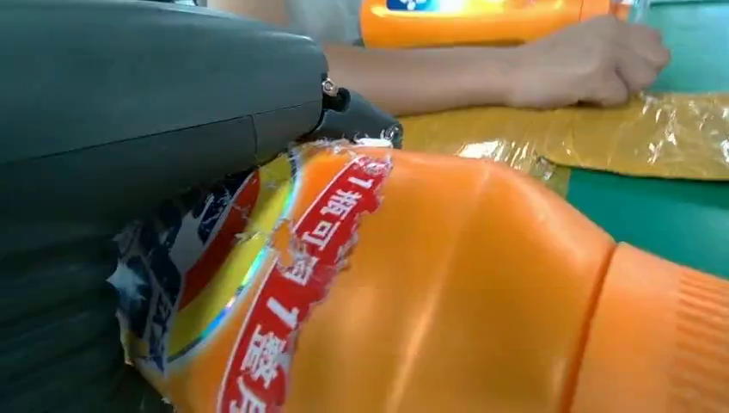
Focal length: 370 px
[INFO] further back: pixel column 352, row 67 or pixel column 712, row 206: pixel column 352, row 67
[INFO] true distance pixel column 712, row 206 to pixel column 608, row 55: 13.6 cm
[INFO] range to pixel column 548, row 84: 29.0 cm
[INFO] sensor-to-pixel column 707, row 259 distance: 17.7 cm
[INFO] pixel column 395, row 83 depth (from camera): 31.5 cm
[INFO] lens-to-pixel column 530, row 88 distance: 29.6 cm
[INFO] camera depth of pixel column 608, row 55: 27.6 cm
